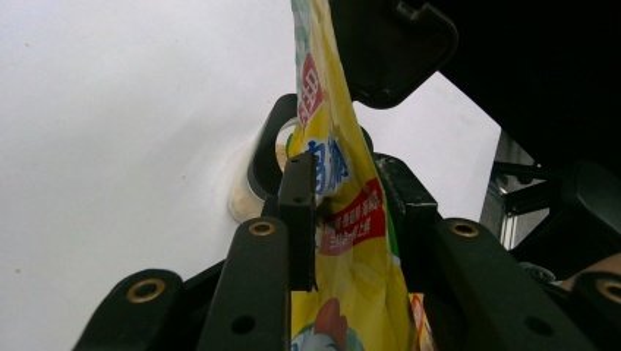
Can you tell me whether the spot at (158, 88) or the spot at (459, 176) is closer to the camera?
Of the spot at (158, 88) and the spot at (459, 176), the camera is closer to the spot at (158, 88).
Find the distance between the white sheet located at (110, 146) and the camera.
The distance between the camera and the white sheet located at (110, 146) comes out to 226 mm.
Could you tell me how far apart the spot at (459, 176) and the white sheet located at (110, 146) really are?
In the real scene, the spot at (459, 176) and the white sheet located at (110, 146) are separated by 345 mm, point to point.
